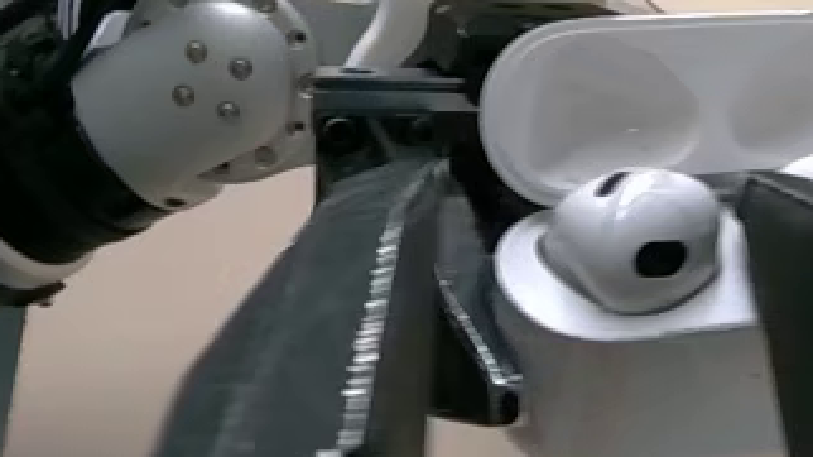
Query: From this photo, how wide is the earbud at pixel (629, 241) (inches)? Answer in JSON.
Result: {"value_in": 0.8}
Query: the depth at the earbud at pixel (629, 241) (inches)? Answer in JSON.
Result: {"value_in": 4.4}
